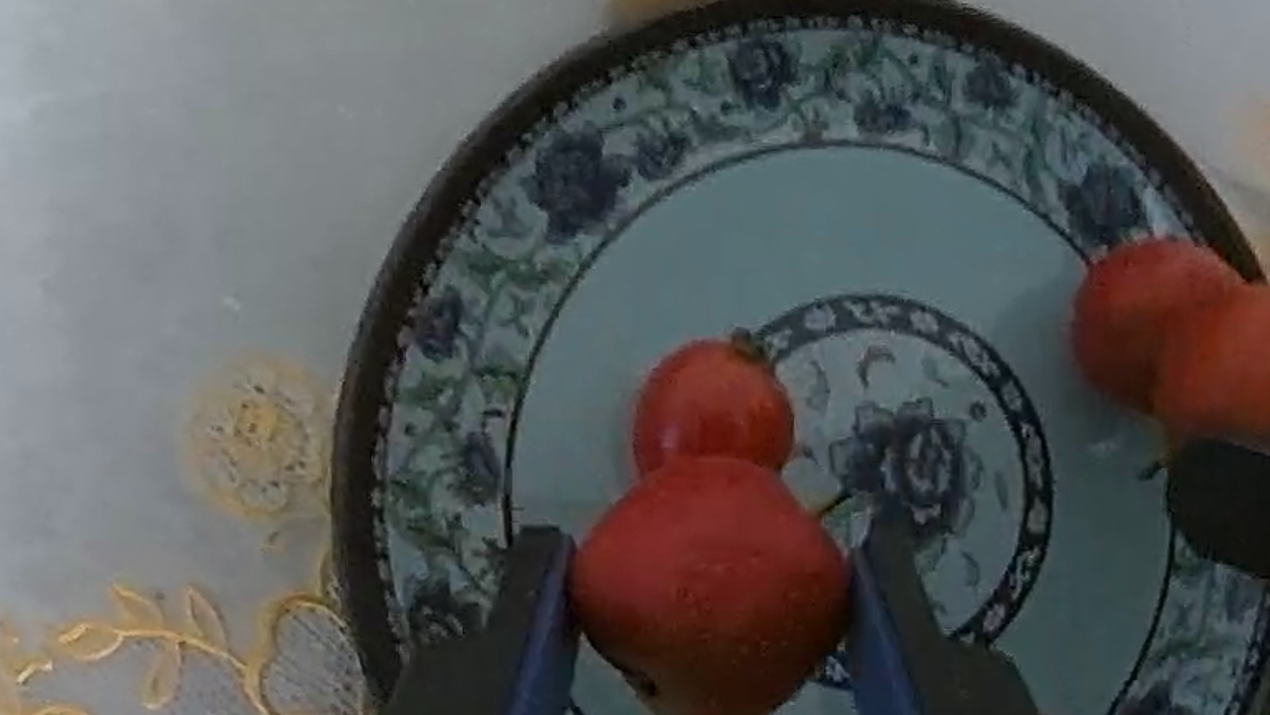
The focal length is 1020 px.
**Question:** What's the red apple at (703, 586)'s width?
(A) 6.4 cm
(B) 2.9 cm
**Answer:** B

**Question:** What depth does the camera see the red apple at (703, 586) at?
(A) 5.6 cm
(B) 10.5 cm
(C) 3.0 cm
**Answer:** B

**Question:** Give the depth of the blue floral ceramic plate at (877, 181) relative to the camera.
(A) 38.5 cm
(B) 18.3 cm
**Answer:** B

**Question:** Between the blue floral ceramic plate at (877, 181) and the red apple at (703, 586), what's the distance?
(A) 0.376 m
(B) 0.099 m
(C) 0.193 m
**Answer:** B

